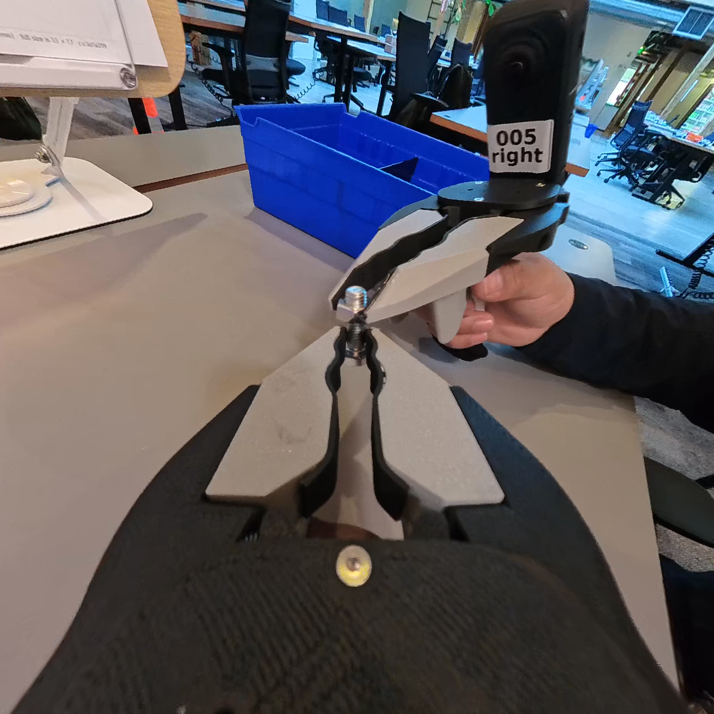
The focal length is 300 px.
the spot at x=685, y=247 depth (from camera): 337 centimeters
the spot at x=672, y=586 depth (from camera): 29 centimeters
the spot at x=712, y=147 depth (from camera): 399 centimeters
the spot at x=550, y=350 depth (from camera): 27 centimeters
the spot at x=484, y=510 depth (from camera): 6 centimeters
